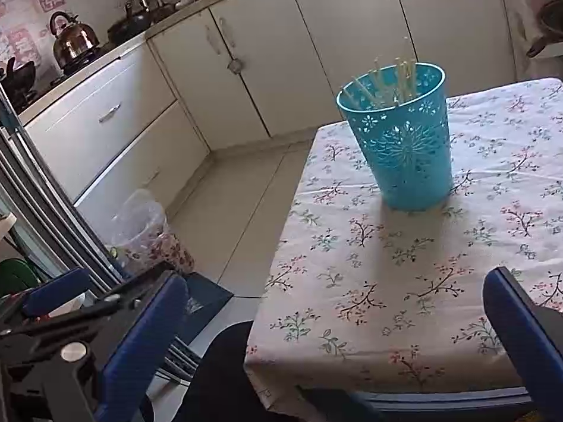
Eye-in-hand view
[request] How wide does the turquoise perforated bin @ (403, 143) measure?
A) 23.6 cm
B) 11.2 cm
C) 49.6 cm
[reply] B
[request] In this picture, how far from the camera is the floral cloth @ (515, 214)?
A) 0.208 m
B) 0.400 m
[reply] B
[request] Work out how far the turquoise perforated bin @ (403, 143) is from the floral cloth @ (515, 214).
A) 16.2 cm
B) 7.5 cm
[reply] A
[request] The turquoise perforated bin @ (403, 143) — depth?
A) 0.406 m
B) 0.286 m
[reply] A
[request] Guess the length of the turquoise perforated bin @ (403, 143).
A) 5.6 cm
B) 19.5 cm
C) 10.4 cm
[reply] B
